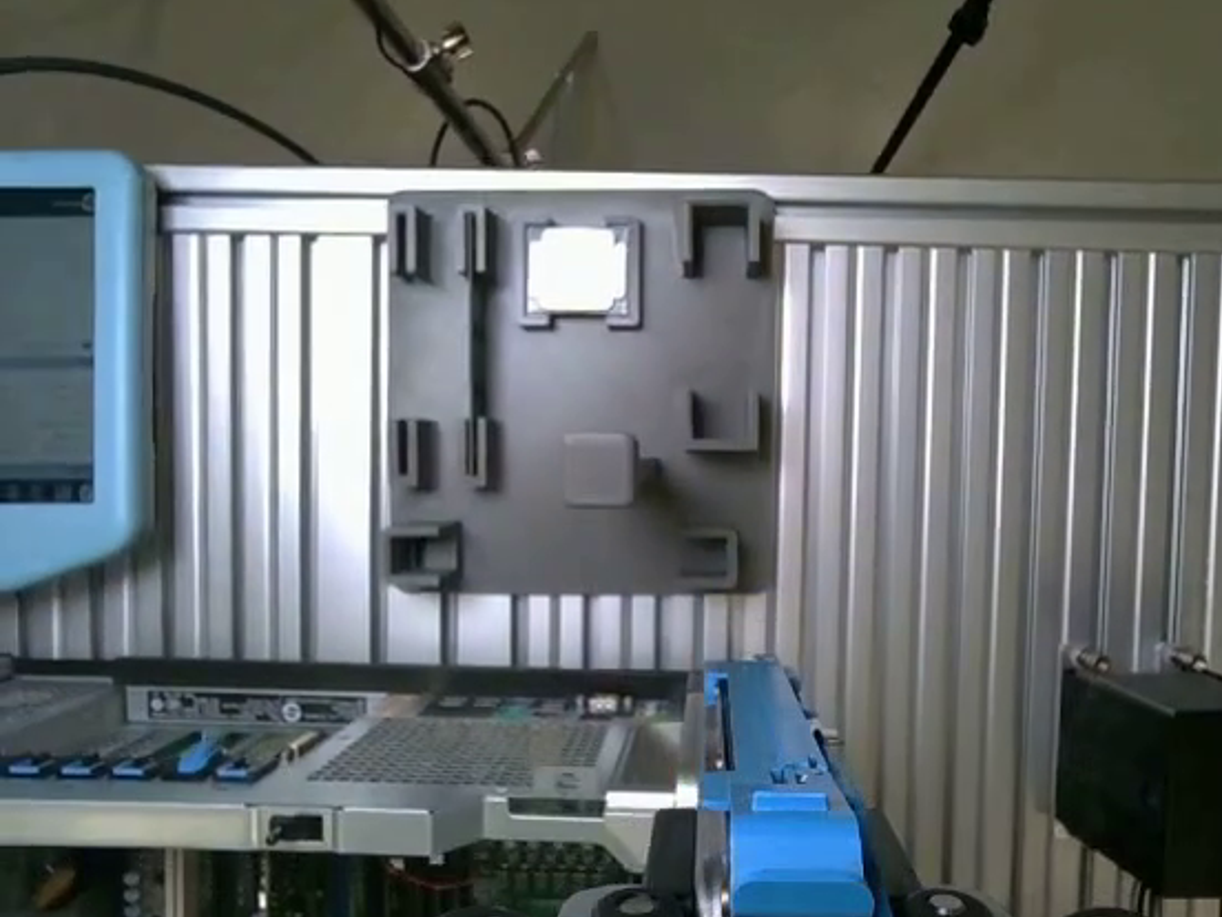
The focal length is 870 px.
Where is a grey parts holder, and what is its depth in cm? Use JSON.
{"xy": [583, 337], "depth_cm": 46.8}
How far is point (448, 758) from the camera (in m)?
0.367
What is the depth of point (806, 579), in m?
0.482
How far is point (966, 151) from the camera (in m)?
1.289
